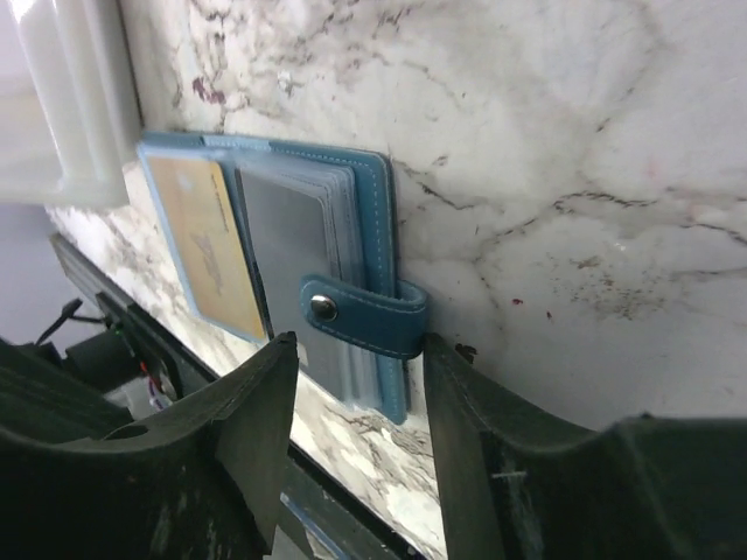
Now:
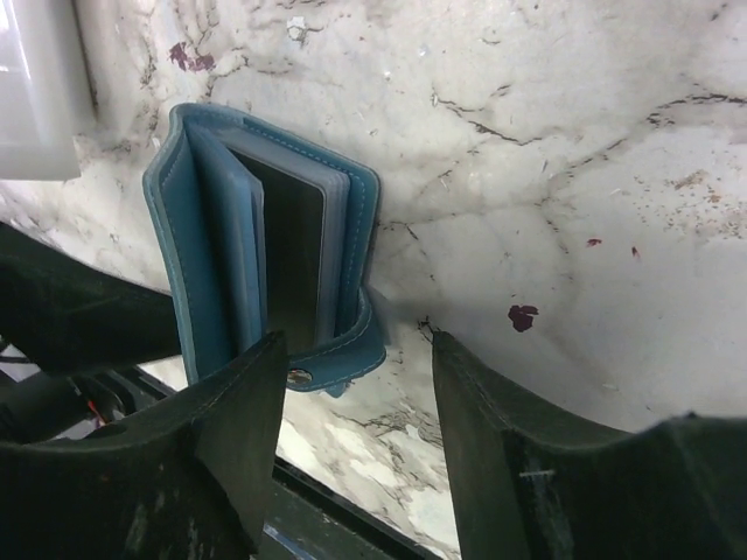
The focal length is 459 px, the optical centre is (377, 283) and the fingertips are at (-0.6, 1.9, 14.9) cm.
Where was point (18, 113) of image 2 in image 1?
[76, 145]
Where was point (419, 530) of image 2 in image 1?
[396, 519]
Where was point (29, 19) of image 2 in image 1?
[82, 55]
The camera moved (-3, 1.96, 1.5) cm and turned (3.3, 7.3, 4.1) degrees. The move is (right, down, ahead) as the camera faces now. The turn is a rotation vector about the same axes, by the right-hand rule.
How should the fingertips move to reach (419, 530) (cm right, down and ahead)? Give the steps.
Same point in image 1: (396, 519)
Lens distortion: small
Without the rotation = (396, 519) rotated by (-3.3, -7.3, -4.1) degrees = (356, 554)
Disparity in x = 356 - 419 = -63 px
Pixels from centre = 356 - 377 = -21 px
Depth = (focal length * move right - pixels from centre * move ahead) / disparity = (459 * (-3) - (-21) * 1.5) / (-63) = (-1377 - (-31.5)) / (-63) = -1345.5 / (-63) = 21.4 cm
Right of the camera = (x - centre x) * depth / focal length = (419 - 377) * 21.4 / 459 = 2.0 cm
Down from the camera = (y - centre y) * depth / focal length = (530 - 283) * 21.4 / 459 = 11.5 cm
From the fingertips = (right, down, depth) - fingertips = (2.0, 11.5, 21.4) - (-0.6, 1.9, 14.9) = (2.6, 9.6, 6.5) cm
If I closed now, would that point be between the fingertips? no
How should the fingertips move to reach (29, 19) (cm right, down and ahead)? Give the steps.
Same point in image 1: (82, 55)
Lens distortion: small
Without the rotation = (82, 55) rotated by (-3.3, -7.3, -4.1) degrees = (-15, 92)
Disparity in y = 92 - 19 = 73 px
Pixels from centre = 92 - 283 = -191 px
Depth = (focal length * move down - pixels from centre * move ahead) / disparity = (459 * 1.96 - (-191) * 1.5) / 73 = (899.64 - (-286.5)) / 73 = 1186.14 / 73 = 16.2 cm
Right of the camera ≈ -12.4 cm
Down from the camera ≈ -9.4 cm
From the fingertips = (right, down, depth) - fingertips = (-12.4, -9.4, 16.2) - (-0.6, 1.9, 14.9) = (-11.8, -11.3, 1.3) cm
If I closed now, would that point be between the fingertips? no
